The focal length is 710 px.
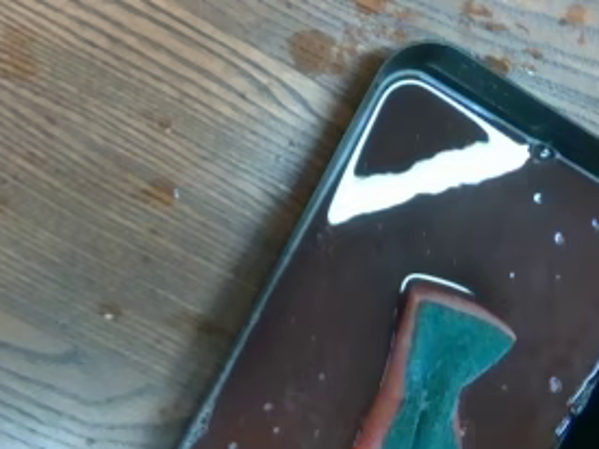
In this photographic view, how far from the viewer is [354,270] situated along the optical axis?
0.338 m

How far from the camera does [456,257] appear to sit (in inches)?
13.44

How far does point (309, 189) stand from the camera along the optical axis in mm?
336

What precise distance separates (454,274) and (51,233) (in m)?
0.191

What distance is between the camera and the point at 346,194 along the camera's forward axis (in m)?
0.334

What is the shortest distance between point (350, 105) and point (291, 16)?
0.158 feet

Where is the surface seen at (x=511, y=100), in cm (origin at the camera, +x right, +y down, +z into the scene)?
(9.8, -5.7, 32.5)

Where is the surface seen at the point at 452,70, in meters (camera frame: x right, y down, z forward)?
(0.071, -0.070, 0.325)

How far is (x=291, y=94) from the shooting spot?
0.332m

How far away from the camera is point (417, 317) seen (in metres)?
0.323

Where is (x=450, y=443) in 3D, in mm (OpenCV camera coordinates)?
(72, 105, 328)

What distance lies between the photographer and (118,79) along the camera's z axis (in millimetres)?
325

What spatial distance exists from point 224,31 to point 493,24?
0.417ft

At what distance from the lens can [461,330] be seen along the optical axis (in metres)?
0.320

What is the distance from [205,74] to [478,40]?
13.0 centimetres

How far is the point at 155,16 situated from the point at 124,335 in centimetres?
14.6

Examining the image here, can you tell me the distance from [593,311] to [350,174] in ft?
0.471

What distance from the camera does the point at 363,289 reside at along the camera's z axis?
0.339 meters
